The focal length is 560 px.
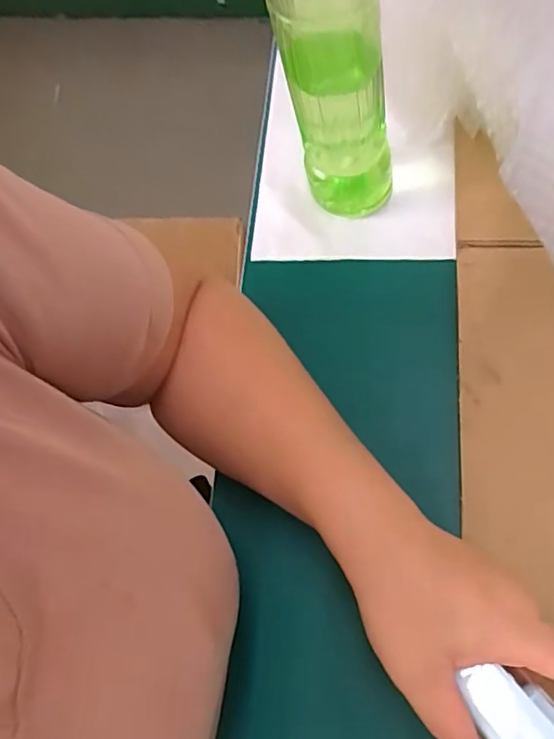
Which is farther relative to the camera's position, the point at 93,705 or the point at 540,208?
the point at 540,208

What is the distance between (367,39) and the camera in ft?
1.26

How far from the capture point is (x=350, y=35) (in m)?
0.39

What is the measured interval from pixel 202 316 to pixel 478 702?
0.879 ft

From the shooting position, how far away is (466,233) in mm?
419

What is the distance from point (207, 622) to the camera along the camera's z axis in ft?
0.82

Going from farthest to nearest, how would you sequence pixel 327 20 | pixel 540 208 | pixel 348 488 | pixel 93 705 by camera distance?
pixel 327 20
pixel 540 208
pixel 348 488
pixel 93 705

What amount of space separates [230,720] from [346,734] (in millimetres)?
77

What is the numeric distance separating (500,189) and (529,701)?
348mm

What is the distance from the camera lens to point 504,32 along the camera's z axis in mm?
374

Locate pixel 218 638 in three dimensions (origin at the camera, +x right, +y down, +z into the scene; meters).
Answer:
(-0.025, 0.128, 0.255)

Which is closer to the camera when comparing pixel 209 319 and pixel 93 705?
pixel 93 705

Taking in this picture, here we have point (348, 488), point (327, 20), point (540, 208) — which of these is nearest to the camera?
point (348, 488)

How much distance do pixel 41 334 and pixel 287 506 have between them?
0.15m

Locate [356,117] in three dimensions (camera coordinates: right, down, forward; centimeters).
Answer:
(6.3, -16.4, 41.8)

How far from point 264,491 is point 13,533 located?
0.16 m

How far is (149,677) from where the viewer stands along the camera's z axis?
0.23 m

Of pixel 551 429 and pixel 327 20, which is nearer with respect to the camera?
pixel 551 429

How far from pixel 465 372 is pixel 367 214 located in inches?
6.48

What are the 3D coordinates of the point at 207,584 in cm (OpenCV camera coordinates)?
(-2.9, 10.3, 25.8)

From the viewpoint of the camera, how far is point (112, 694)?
0.719 feet

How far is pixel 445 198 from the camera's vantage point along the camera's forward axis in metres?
0.45

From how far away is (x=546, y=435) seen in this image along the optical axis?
1.109 feet
